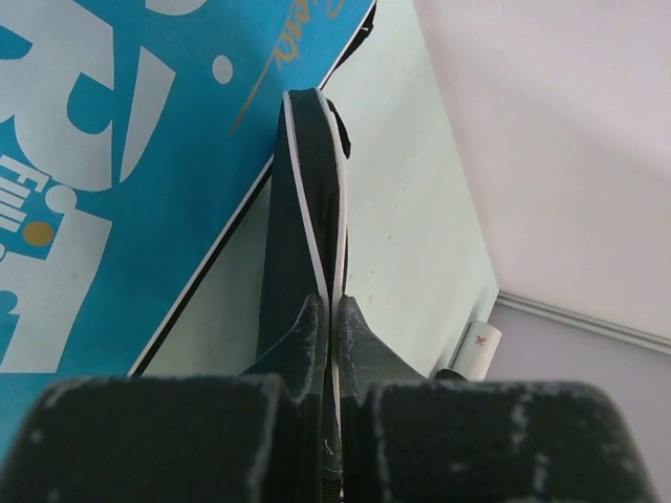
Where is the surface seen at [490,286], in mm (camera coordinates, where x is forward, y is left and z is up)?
(931, -344, -73)

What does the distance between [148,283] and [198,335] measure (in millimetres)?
85

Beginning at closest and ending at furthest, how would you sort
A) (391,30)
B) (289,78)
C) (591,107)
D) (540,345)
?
(289,78)
(391,30)
(591,107)
(540,345)

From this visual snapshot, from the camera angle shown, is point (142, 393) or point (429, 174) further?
point (429, 174)

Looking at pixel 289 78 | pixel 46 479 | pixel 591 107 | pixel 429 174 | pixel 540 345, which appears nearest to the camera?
pixel 46 479

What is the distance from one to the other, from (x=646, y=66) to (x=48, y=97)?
1.606 ft

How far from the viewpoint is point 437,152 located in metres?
0.560

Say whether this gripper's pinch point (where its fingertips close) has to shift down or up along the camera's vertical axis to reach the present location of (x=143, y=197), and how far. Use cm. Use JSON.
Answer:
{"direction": "up", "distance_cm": 5.0}

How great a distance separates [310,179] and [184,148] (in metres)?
0.114

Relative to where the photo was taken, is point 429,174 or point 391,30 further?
point 429,174

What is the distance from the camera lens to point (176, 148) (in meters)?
0.236

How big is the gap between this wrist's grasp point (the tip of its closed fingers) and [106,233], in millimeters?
141

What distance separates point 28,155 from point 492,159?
1.877 feet

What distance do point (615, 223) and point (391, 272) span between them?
360mm

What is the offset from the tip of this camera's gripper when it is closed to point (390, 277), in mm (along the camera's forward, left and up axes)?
(389, -69, -12)

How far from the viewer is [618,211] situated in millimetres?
583

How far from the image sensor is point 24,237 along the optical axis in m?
0.186

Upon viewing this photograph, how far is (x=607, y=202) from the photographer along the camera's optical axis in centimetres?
57.8

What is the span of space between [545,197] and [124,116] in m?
0.601

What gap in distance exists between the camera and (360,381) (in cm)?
7.4

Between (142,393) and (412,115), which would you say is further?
(412,115)

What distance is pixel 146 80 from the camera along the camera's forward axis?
0.212 metres

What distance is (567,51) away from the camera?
0.415 metres

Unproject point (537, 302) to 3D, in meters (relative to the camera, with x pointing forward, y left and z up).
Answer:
(0.991, -0.482, -0.116)

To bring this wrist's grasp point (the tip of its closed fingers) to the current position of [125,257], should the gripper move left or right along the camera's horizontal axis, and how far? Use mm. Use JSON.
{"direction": "left", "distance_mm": 117}

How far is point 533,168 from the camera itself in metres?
0.584

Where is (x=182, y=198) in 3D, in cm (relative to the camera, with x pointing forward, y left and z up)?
(24.8, 9.5, 3.4)
